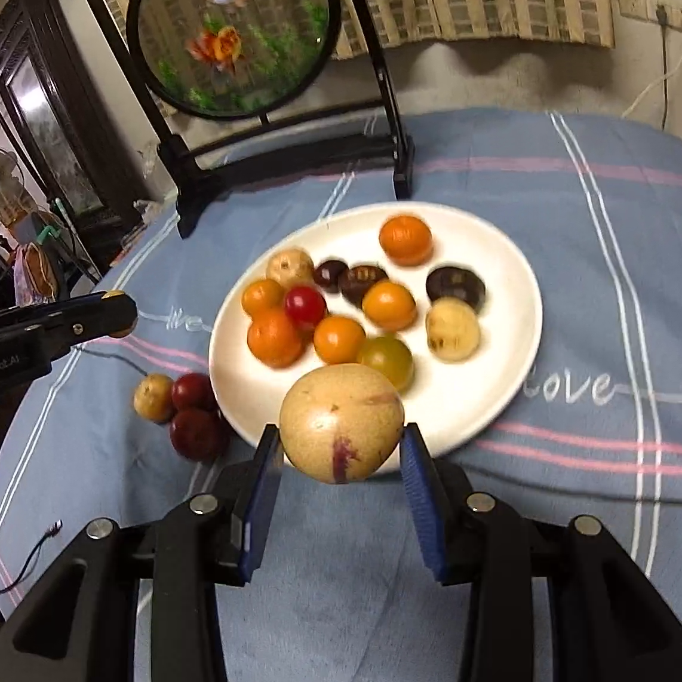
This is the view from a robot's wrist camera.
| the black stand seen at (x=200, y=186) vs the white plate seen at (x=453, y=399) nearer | the white plate |
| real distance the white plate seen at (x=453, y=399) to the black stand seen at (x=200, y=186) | 515 mm |
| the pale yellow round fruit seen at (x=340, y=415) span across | 39 mm |
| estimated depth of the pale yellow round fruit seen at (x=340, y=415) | 103 mm |
